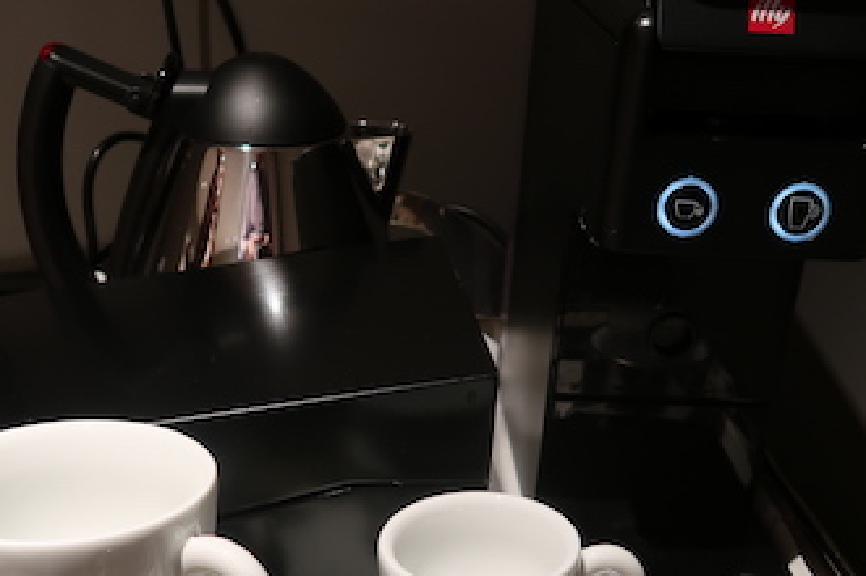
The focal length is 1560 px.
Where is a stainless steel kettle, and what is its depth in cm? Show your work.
Location: (207, 168)
Endpoints: (19, 168), (401, 166)
Size in the image = sqrt((401 - 19)^2 + (168 - 166)^2) = 382 px
True size: about 16.5 cm
Distance = focal length * true size / size in the image = 1560 * 16.5 / 382 = 67.4 cm
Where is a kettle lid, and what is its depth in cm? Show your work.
Location: (265, 106)
Endpoints: (197, 103), (341, 111)
Size in the image = sqrt((341 - 197)^2 + (111 - 103)^2) = 144 px
True size: about 6.1 cm
Distance = focal length * true size / size in the image = 1560 * 6.1 / 144 = 66.1 cm
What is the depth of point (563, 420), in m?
0.586
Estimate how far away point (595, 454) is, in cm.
60.0
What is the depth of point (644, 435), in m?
0.594
